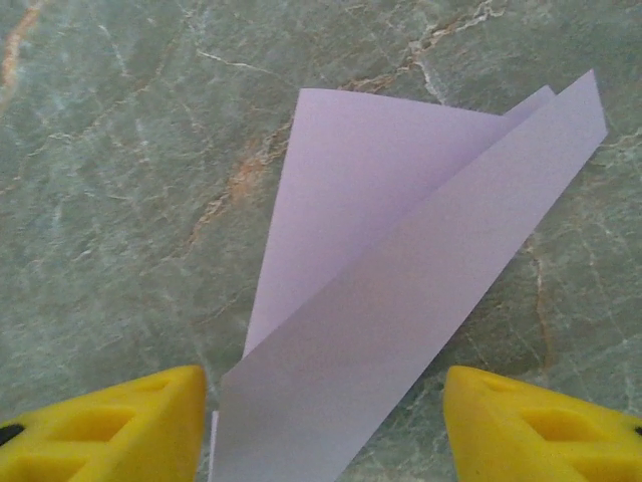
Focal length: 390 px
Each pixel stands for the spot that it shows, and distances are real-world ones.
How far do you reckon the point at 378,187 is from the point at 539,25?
about 5.8 cm

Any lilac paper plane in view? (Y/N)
Y

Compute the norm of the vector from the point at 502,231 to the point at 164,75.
about 11.8 cm

